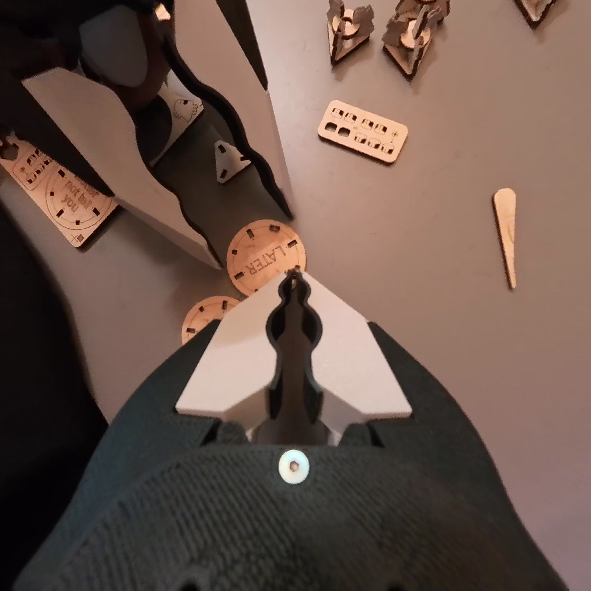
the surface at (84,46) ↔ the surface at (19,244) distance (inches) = 6
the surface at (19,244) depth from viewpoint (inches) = 7
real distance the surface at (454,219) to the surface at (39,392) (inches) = 11
